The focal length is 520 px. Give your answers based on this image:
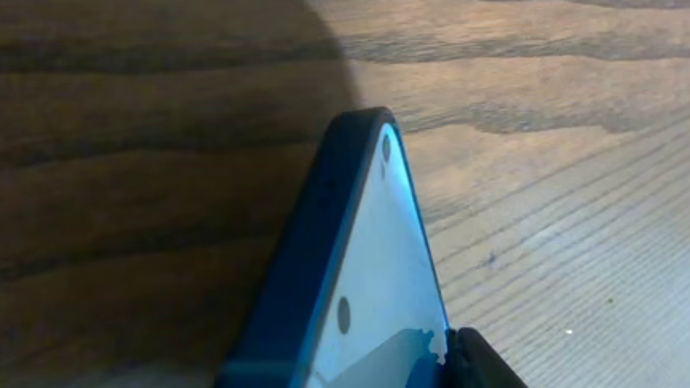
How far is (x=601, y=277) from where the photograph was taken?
6.33 inches

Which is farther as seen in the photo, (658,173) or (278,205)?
(658,173)

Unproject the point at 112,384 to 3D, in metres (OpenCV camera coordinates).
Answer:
(-0.035, 0.028, 0.080)

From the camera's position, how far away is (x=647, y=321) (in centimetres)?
19.3

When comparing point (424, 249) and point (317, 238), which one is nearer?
point (317, 238)

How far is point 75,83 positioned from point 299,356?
0.143ft

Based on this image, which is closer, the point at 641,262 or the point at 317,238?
the point at 317,238

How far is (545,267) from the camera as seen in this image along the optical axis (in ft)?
0.459

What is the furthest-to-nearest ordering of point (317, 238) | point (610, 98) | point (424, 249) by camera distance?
point (610, 98)
point (424, 249)
point (317, 238)

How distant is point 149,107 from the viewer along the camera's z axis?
0.233ft

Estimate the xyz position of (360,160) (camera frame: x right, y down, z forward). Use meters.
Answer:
(0.002, -0.005, 0.070)

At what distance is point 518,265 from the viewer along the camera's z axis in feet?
0.435

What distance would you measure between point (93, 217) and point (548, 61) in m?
0.097

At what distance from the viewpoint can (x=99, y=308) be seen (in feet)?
0.248

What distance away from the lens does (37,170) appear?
0.066 metres

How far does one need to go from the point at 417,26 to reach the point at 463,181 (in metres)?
0.036

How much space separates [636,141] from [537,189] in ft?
0.153

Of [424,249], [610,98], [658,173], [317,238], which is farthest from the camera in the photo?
[658,173]

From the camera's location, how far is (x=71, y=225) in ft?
0.230

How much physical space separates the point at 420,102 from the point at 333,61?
0.84 inches

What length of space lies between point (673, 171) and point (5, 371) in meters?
0.187

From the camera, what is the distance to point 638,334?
0.191 metres

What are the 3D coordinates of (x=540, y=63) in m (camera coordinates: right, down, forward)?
(0.044, -0.030, 0.114)
